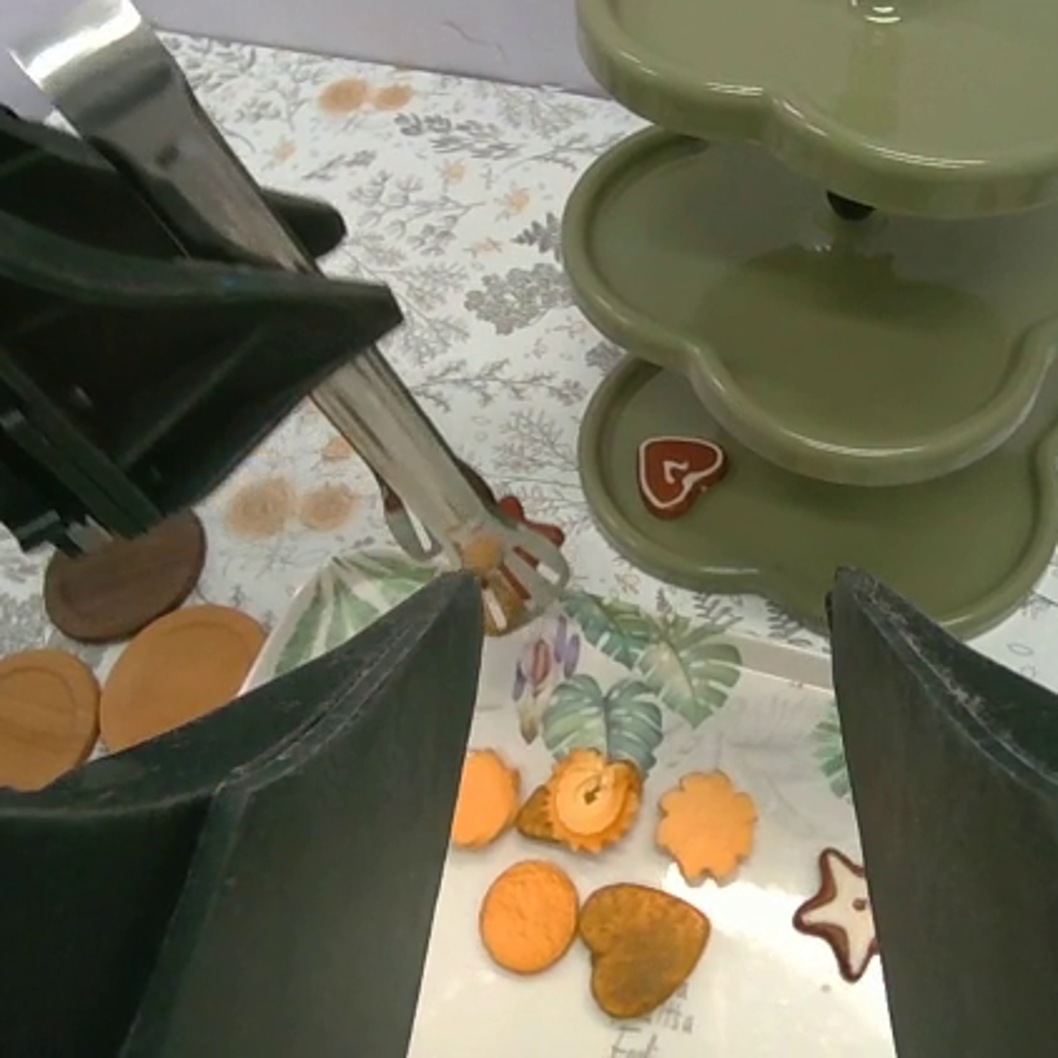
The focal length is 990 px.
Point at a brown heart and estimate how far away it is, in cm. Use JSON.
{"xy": [643, 933], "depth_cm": 39.6}
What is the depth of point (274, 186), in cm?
69.3
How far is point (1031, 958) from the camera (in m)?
0.07
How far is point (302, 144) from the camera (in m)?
0.71
